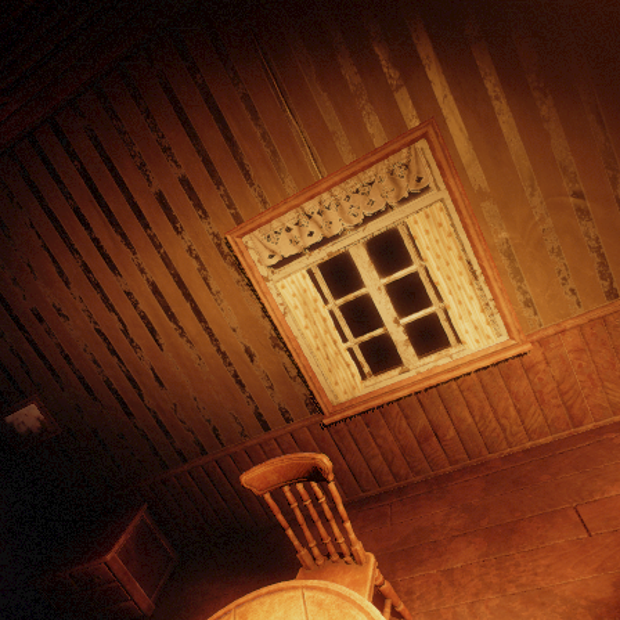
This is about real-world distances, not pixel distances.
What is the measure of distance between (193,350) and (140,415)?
87 centimetres

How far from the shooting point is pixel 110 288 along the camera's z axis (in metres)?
3.56

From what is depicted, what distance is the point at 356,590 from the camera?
224 centimetres

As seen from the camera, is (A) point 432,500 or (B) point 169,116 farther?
(A) point 432,500

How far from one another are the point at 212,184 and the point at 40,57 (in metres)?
1.29

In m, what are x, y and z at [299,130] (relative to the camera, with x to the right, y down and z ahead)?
(-0.07, -1.18, 2.99)

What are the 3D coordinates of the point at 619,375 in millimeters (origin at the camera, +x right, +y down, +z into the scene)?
(2138, 460, 3092)

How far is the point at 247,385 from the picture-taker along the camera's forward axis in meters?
3.62

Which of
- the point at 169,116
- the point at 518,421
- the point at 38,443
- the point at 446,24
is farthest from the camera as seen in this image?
the point at 38,443

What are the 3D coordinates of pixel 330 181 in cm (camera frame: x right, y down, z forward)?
(13, -84, 297)

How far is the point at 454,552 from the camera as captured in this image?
2799mm

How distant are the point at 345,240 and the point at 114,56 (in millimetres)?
1930

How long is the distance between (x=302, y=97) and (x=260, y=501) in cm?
327

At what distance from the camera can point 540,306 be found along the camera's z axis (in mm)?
3079

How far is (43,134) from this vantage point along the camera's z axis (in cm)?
327

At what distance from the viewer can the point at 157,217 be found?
3.32 m

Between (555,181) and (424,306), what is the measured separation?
26.6ft

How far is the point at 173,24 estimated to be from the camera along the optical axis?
9.55 ft

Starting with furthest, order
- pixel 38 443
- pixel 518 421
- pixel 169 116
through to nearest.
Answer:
pixel 38 443 → pixel 518 421 → pixel 169 116

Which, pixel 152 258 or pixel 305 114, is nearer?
pixel 305 114

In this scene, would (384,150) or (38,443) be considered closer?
(384,150)

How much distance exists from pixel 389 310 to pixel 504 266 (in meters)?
0.82

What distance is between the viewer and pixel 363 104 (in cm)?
289
